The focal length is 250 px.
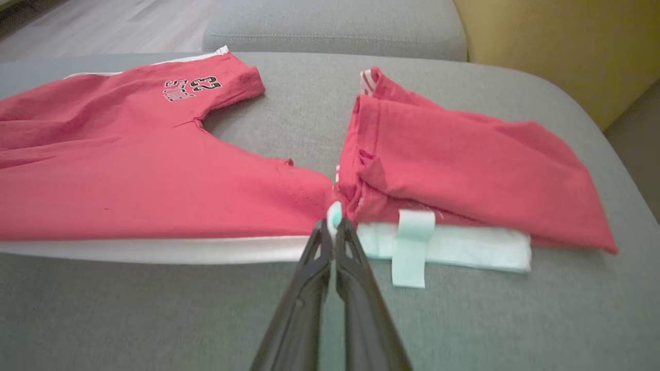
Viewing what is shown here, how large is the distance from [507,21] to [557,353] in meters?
0.503

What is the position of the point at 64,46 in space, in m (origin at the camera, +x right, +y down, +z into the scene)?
(-1.410, -0.846, 1.249)

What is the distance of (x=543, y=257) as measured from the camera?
0.628 feet

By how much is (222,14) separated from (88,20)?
167.8cm

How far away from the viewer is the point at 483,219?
18.6cm

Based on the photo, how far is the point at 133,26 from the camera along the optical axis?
4.340 feet

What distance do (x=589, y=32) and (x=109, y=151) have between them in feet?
2.149

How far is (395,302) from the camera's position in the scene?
6.95 inches

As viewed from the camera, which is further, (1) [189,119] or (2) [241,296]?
(1) [189,119]

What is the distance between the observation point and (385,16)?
0.480m

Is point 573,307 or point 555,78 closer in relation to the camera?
point 573,307

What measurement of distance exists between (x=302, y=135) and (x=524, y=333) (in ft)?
0.784

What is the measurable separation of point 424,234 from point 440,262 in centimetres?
2.5

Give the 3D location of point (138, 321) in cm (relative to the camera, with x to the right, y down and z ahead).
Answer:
(-13.4, 8.0, 17.3)

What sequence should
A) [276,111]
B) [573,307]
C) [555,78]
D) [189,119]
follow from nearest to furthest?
[573,307] < [189,119] < [276,111] < [555,78]

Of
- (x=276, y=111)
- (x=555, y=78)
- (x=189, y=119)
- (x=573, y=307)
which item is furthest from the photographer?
(x=555, y=78)

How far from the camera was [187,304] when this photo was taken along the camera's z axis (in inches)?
6.98

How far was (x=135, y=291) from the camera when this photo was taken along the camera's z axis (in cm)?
18.1

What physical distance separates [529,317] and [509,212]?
7.4 centimetres

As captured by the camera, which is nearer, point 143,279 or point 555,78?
point 143,279

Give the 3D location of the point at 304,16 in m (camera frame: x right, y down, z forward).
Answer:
(-0.051, -0.371, 0.488)

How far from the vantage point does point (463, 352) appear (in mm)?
162

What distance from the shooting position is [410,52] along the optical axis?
47.5 centimetres
